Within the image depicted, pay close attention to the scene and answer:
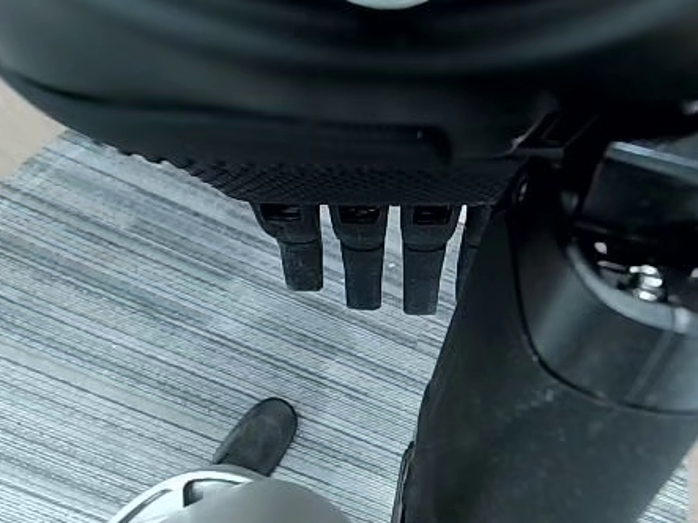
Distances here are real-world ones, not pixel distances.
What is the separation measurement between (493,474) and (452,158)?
0.050 metres

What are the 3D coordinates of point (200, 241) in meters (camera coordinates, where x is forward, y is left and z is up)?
(0.634, 0.186, 0.024)

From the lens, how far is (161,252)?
0.626 metres

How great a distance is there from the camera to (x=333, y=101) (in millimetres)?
56

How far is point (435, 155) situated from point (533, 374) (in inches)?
1.32

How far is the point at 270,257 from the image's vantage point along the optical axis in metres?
0.636

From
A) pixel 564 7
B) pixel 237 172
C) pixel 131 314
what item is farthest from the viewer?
pixel 131 314

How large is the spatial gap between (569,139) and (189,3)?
0.047m

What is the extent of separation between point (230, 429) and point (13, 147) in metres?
0.417

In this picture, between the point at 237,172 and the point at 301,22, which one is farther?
the point at 237,172

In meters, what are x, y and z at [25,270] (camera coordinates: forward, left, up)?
(0.607, 0.377, -0.012)

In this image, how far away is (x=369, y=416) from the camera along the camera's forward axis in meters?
0.590

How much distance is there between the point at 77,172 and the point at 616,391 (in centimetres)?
70.6

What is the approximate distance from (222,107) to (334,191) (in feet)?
0.133

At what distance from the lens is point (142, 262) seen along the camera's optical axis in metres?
0.621

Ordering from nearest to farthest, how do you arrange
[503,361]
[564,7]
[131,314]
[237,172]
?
1. [564,7]
2. [503,361]
3. [237,172]
4. [131,314]

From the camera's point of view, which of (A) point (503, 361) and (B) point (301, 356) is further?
(B) point (301, 356)

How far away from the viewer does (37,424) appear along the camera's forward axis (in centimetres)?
56.2

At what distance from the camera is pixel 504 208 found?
0.069m

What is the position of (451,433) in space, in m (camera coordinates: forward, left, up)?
(0.079, -0.017, -0.030)

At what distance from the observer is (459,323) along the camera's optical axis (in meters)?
0.076

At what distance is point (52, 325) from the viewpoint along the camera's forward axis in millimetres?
592

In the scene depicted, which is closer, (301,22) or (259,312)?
(301,22)
